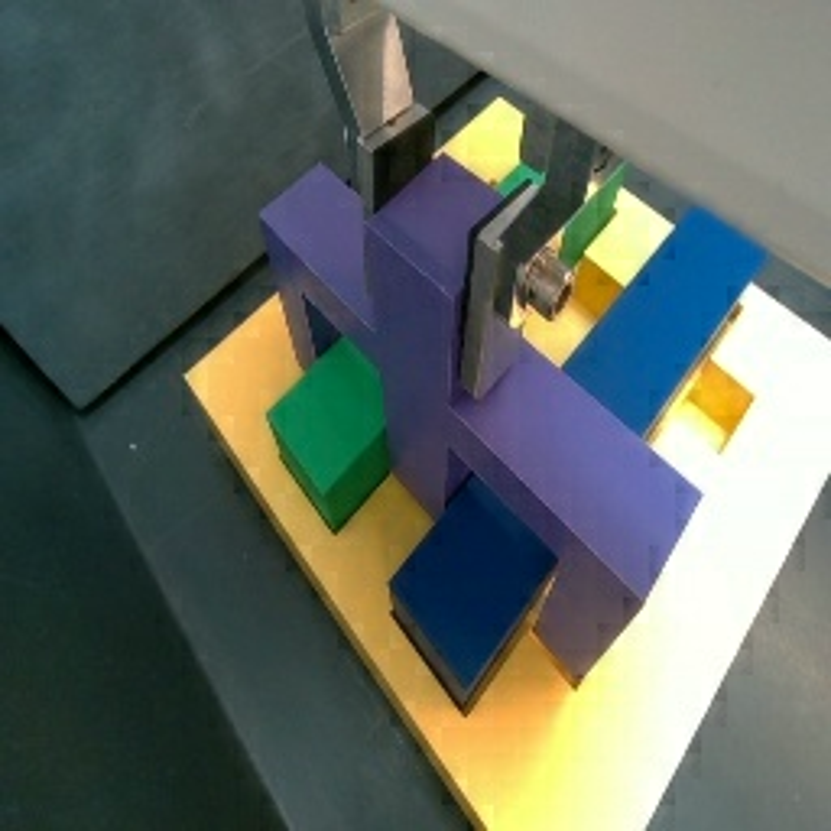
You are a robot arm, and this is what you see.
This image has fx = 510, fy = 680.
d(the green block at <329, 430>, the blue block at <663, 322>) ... 0.142 m
